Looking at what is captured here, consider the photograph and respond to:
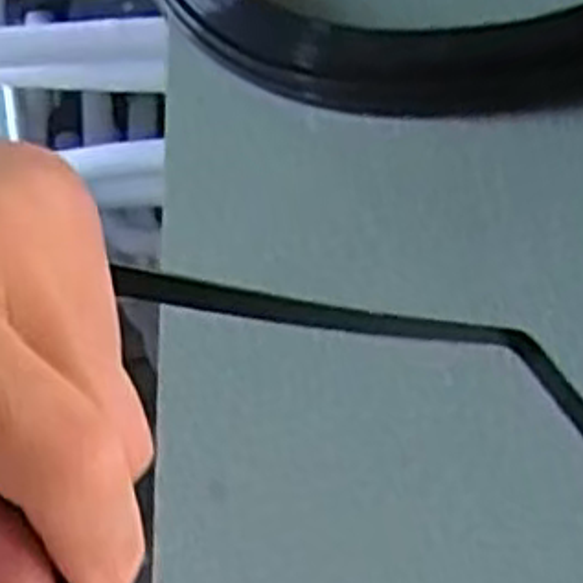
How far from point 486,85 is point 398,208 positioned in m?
0.101

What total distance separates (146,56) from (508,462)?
19.73 inches

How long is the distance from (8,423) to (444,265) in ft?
1.676

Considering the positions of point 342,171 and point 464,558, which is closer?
point 464,558

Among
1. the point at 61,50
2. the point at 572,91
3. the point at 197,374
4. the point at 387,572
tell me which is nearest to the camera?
the point at 387,572

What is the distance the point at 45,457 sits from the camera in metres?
0.188

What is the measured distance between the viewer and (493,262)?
66.6 cm

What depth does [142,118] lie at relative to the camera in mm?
1032

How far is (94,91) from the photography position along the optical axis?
100.2 cm

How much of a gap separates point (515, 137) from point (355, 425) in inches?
8.82

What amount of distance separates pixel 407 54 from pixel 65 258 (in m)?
0.543

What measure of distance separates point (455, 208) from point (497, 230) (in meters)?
0.033

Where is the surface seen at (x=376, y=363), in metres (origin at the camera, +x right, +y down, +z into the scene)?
(0.049, 0.042, 0.638)

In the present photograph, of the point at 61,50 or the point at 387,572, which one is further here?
the point at 61,50

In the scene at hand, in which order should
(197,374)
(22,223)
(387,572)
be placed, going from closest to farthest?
(22,223)
(387,572)
(197,374)

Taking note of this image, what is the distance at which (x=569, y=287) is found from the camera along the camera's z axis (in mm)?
650

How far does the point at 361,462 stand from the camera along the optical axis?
0.614 m

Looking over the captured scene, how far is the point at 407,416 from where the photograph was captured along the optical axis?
0.622 meters

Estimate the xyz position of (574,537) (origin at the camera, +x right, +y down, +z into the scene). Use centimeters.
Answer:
(15.2, 13.2, 58.0)

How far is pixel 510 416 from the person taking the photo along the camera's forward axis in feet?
1.998

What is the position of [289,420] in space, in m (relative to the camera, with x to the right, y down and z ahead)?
(-0.001, 0.074, 0.632)

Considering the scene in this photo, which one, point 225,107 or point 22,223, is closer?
point 22,223

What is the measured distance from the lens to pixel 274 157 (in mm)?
749
